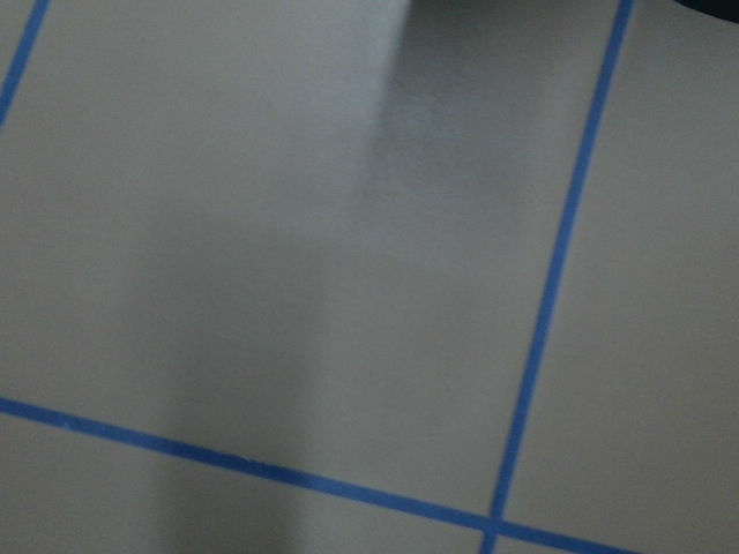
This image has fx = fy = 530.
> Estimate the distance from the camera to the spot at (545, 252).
0.375 metres
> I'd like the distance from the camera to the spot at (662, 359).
0.372 metres
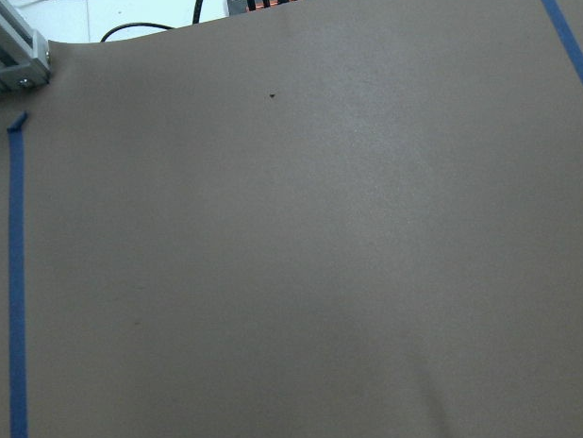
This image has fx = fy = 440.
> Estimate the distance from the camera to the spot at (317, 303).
0.263 metres
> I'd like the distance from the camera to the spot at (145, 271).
0.276 metres
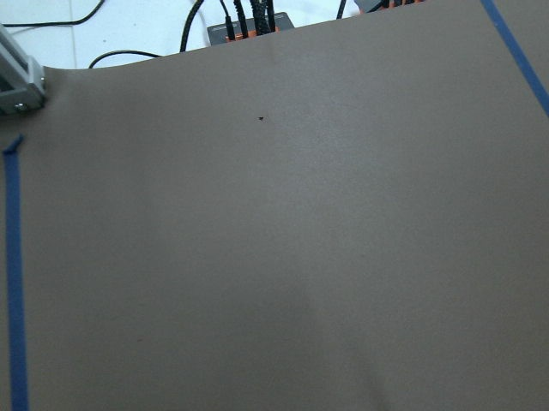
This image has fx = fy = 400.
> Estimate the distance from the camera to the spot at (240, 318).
0.249 metres
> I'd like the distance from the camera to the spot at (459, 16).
0.340 metres
